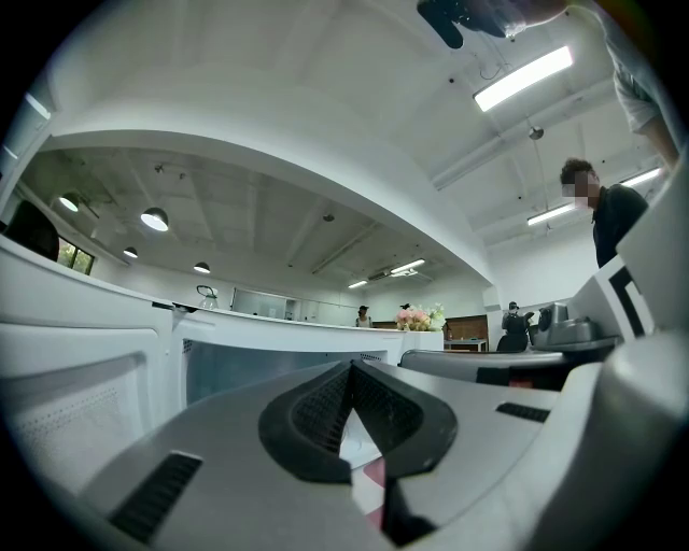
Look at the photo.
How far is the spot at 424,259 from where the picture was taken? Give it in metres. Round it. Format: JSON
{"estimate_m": 3.99}
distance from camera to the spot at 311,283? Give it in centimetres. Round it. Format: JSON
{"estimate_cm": 565}
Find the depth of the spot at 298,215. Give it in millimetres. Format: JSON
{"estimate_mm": 3274}
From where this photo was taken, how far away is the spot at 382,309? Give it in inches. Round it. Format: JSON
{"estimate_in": 218}
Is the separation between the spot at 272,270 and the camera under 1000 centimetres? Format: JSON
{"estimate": true}
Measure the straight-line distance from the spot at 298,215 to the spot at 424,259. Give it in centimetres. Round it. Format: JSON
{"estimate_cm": 325}
